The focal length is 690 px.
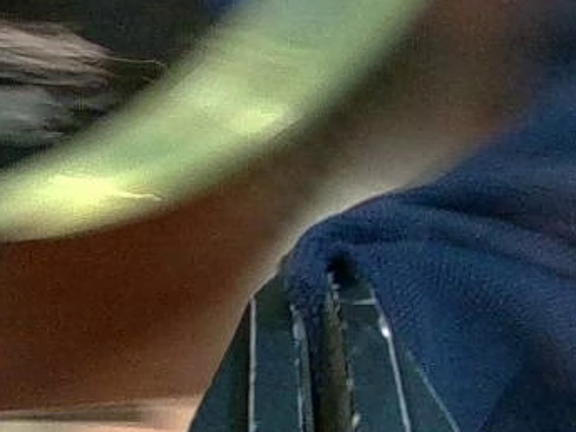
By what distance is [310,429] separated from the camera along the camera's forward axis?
0.249 ft

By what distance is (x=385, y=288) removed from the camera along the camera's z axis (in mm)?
107

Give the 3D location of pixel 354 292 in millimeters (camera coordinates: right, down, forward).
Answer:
(9, 10, 92)

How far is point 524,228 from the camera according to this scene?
0.397ft

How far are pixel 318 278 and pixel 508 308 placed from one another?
0.041 m

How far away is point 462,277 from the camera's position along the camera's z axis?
115mm

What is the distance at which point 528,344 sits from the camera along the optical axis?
120mm

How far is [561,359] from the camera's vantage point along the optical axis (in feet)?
0.394

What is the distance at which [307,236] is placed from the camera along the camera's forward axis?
0.102 metres

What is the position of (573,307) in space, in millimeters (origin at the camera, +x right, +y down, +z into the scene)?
(49, 16, 120)

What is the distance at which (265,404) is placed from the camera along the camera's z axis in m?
0.076

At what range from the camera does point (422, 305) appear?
0.363 feet

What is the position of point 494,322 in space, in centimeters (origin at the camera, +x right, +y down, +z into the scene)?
(3.5, 1.8, 11.9)
